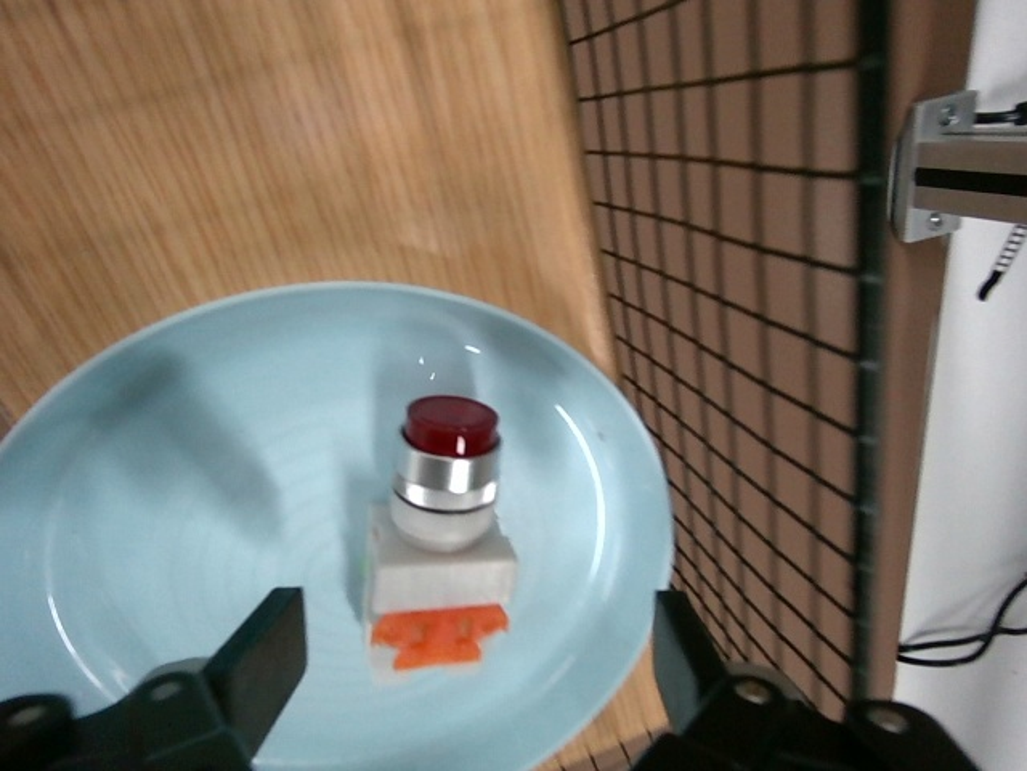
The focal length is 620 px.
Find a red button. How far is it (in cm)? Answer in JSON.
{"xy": [454, 426], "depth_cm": 16.0}
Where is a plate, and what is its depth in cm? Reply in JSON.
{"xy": [201, 469], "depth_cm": 16.4}
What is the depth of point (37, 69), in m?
0.124
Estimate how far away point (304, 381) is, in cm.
16.2
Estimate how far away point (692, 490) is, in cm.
16.5
